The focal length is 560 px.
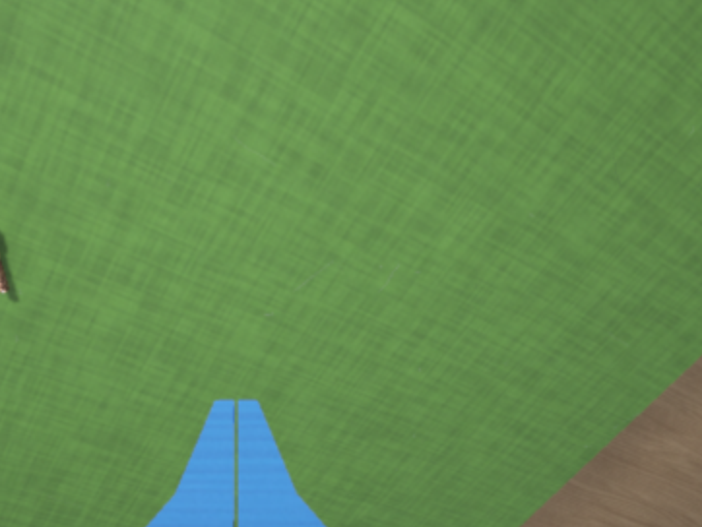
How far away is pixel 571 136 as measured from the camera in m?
0.239

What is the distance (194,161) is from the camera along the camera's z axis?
20.2cm

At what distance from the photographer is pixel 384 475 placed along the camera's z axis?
307 millimetres

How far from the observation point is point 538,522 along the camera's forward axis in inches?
56.85

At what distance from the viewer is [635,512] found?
151.2 centimetres

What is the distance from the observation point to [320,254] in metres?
0.234
